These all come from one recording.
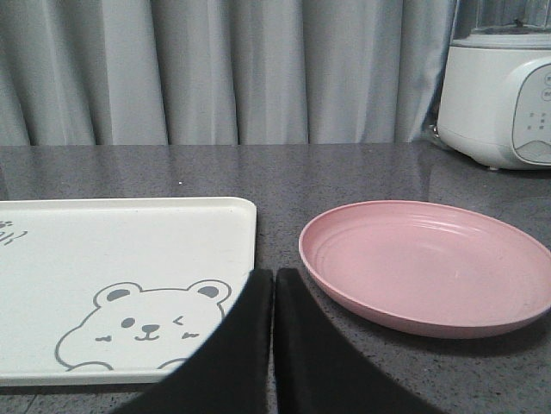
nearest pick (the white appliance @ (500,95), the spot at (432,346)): The spot at (432,346)
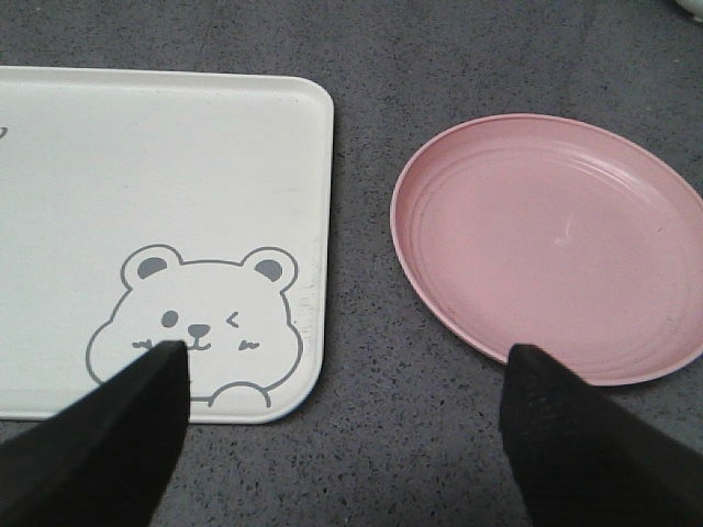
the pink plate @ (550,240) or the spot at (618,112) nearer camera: The pink plate @ (550,240)
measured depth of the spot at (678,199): 349 millimetres
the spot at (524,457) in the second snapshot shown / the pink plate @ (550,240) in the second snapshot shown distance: 261 millimetres
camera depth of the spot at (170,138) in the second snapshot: 393 millimetres
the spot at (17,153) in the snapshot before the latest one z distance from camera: 735 millimetres
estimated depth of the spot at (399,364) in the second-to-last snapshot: 267 millimetres
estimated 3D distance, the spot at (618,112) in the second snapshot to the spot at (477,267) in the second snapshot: 204 millimetres
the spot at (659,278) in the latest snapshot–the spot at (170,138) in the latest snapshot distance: 335 millimetres
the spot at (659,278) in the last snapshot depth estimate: 329 millimetres
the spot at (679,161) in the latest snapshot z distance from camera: 401 millimetres
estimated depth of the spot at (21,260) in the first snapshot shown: 387 millimetres
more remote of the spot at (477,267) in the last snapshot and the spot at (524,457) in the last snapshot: The spot at (477,267) in the last snapshot
